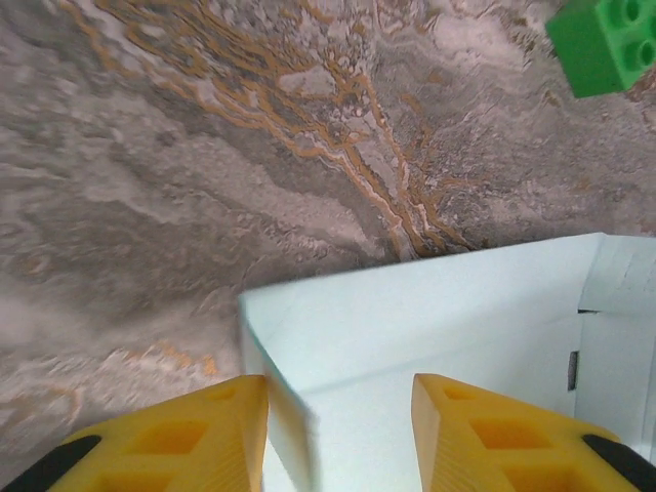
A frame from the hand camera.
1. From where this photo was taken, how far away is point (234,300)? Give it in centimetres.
11.7 centimetres
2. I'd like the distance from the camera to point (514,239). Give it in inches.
6.1 inches
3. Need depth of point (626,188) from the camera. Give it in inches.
6.9 inches
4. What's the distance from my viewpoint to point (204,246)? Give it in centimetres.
11.1 centimetres
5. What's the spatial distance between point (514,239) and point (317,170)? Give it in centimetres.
8.5 centimetres
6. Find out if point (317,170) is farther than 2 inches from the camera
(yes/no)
Yes
